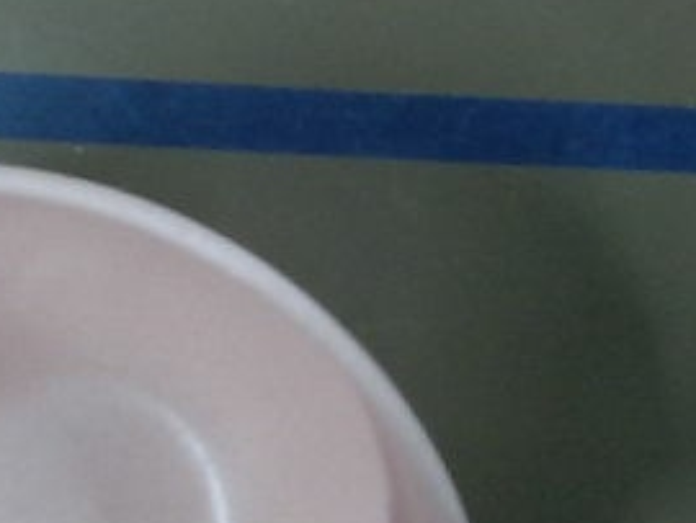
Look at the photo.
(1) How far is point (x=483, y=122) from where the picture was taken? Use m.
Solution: Approximately 0.183 m.
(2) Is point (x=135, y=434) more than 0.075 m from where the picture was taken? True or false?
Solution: True.
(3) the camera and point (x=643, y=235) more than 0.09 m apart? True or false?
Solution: True.
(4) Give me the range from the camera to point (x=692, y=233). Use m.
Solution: Approximately 0.186 m.
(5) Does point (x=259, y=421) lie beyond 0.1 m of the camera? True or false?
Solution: True.
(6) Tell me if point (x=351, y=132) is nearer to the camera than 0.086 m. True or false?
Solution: False.
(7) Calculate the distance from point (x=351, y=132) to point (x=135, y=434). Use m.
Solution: Approximately 0.056 m.
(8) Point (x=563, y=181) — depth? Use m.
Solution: Approximately 0.185 m.
